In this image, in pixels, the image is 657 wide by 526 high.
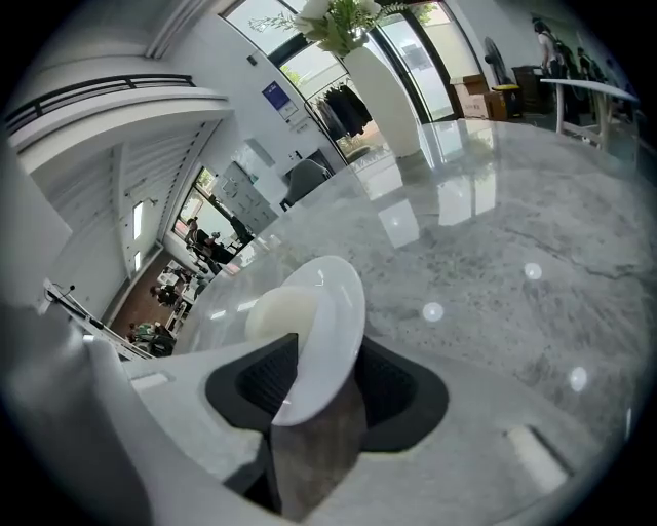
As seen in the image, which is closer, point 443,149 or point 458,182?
point 458,182

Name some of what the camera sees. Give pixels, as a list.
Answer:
- plate (326,313)

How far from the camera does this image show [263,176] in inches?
92.83

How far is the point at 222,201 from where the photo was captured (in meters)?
2.771

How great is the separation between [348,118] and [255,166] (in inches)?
68.30

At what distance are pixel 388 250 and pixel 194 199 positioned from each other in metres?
5.122

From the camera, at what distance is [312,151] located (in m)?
2.399

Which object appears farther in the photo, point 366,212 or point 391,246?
point 366,212

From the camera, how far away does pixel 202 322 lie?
1.168 ft

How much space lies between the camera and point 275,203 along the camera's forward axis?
2717 millimetres

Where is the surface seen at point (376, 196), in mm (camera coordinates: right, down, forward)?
(78, -99, 220)

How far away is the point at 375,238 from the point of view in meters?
0.166

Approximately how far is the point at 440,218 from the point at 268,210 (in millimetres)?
3162

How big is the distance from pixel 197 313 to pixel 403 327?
2.099 ft

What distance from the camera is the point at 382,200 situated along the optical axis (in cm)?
20.3

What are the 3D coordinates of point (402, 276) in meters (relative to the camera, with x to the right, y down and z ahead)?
(0.063, 0.013, 0.117)

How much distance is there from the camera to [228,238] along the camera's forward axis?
389.9 cm

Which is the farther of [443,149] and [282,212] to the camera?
[282,212]
